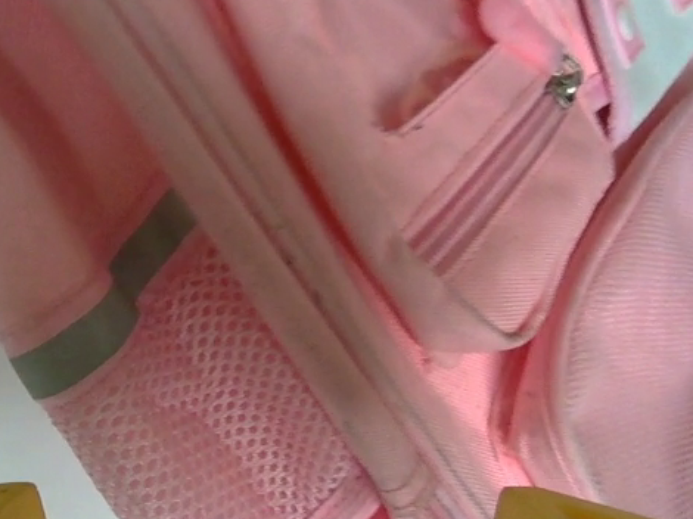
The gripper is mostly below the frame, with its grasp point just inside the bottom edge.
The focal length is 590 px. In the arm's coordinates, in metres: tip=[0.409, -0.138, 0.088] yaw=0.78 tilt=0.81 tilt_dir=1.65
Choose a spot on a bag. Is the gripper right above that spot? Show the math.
Bag: pixel (342, 239)
Spot straight below the gripper: (203, 493)
Error right in the image: about 0.023 m
Error up in the image: about 0.050 m
Image right, in the arm's axes = (cos(yaw), sin(yaw)) = (cos(0.78), sin(0.78)) = (0.711, 0.703)
Image up, in the arm's axes = (-sin(yaw), cos(yaw)) = (-0.703, 0.711)
Move = error right * image right + error up * image up = 0.023 * (0.711, 0.703) + 0.050 * (-0.703, 0.711) = (-0.019, 0.052) m
New position = tip + move = (0.409, -0.138) + (-0.019, 0.052) = (0.390, -0.086) m
Length of the move = sqrt((-0.019)^2 + 0.052^2) = 0.055 m
Lined up (within 0.02 m)? 0.055 >= 0.02, so no
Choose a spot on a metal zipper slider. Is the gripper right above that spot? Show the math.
Metal zipper slider: pixel (565, 81)
Spot straight below the gripper: (203, 493)
Error right in the image: about 0.106 m
Error up in the image: about 0.107 m
Image right, in the arm's axes = (cos(yaw), sin(yaw)) = (cos(0.78), sin(0.78)) = (0.711, 0.703)
Image up, in the arm's axes = (-sin(yaw), cos(yaw)) = (-0.703, 0.711)
Move = error right * image right + error up * image up = 0.106 * (0.711, 0.703) + 0.107 * (-0.703, 0.711) = (0.000, 0.151) m
New position = tip + move = (0.409, -0.138) + (0.000, 0.151) = (0.409, 0.013) m
Length of the move = sqrt(0.000^2 + 0.151^2) = 0.151 m
Lined up (within 0.02 m)? 0.151 >= 0.02, so no
